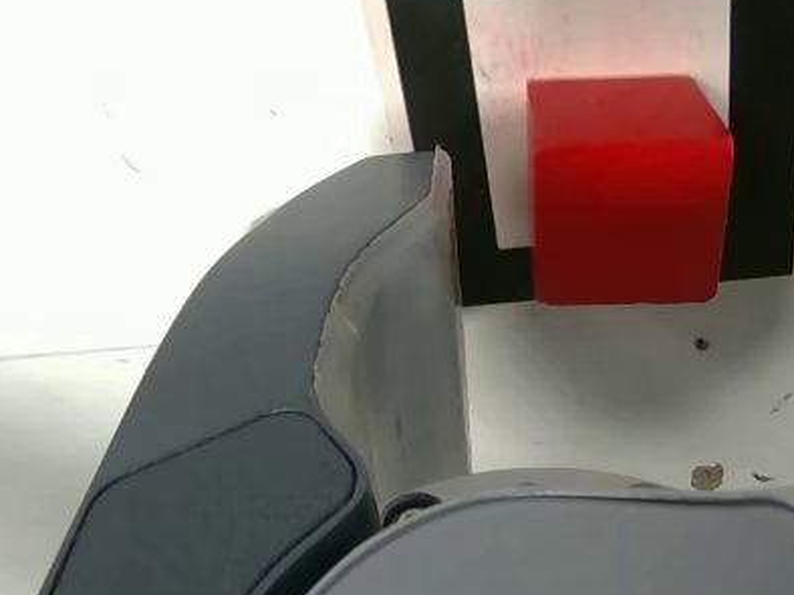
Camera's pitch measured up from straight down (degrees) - 35 degrees
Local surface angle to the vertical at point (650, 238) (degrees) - 88 degrees
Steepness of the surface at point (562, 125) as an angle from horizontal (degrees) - 90 degrees
